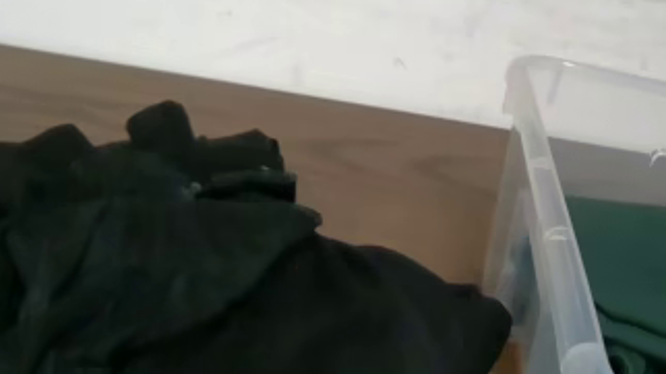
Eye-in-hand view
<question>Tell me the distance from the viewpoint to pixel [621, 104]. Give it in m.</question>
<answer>0.365 metres</answer>
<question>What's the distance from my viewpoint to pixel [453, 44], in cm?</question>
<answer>58.2 centimetres</answer>
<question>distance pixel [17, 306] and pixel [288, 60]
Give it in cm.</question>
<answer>36.7 centimetres</answer>
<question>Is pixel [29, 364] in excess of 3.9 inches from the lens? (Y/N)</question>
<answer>Y</answer>
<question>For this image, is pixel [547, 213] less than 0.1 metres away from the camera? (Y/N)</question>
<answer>N</answer>
